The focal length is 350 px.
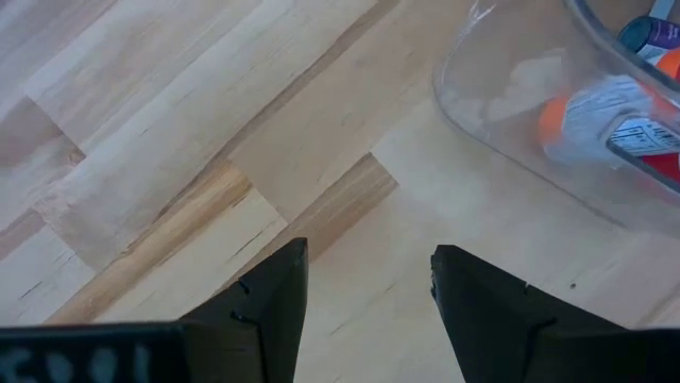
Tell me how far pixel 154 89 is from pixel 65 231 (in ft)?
0.262

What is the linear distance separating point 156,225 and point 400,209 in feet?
0.388

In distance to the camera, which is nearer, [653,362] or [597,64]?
[653,362]

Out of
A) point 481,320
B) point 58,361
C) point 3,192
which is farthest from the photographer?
point 3,192

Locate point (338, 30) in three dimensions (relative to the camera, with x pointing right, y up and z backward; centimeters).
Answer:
(-0.2, 8.0, -16.7)

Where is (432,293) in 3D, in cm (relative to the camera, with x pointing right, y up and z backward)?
(4.5, -4.9, -17.1)

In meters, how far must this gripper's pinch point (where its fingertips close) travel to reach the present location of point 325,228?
0.062

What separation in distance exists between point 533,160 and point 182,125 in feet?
0.575

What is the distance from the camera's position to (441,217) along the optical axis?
0.564 ft

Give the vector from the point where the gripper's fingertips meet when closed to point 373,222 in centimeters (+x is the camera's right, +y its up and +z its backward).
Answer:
(0.5, 0.5, -6.1)

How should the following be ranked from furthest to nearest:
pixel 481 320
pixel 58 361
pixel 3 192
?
pixel 3 192 > pixel 481 320 > pixel 58 361

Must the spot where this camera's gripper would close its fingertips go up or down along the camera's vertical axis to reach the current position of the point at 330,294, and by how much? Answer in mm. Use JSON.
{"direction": "down", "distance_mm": 30}

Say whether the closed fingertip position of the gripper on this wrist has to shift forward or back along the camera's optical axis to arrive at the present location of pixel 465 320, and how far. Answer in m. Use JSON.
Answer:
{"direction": "back", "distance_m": 0.025}

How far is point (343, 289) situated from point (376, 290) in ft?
0.054

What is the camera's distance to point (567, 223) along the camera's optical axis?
176 millimetres

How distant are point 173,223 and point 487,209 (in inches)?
6.09

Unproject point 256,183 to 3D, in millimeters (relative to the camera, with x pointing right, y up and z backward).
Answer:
(-42, 6, -167)

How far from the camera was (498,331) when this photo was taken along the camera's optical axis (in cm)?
7.1

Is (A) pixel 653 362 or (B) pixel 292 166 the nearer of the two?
(A) pixel 653 362

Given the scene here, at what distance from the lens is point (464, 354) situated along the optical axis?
85mm

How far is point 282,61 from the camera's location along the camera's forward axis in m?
0.166

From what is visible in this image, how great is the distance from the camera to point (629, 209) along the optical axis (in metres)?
0.178

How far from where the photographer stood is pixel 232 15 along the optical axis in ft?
0.540

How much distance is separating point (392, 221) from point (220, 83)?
4.22 inches

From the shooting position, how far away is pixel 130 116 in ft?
0.534

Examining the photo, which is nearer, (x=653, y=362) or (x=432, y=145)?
(x=653, y=362)

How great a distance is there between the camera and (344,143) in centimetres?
16.9
